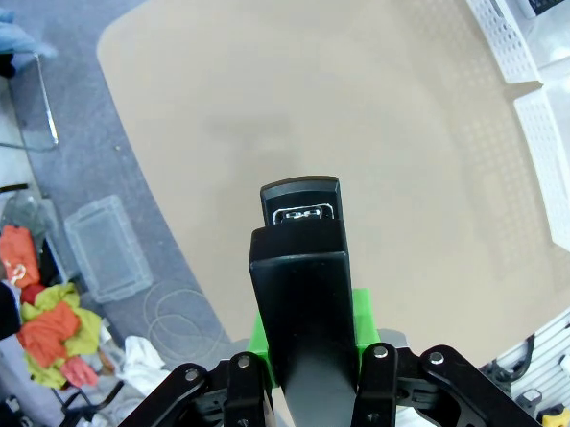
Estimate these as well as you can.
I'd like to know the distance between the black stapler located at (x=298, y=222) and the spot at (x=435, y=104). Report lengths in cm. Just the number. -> 30.7
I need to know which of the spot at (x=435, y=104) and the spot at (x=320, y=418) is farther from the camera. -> spot at (x=435, y=104)
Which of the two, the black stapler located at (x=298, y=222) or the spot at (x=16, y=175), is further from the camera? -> spot at (x=16, y=175)
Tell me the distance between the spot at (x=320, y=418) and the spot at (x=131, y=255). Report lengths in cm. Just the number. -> 135.8
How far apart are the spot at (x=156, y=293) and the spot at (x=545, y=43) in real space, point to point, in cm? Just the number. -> 144.4
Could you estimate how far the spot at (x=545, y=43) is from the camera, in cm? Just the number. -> 32.1
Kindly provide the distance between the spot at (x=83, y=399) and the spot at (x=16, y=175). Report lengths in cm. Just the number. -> 110.5
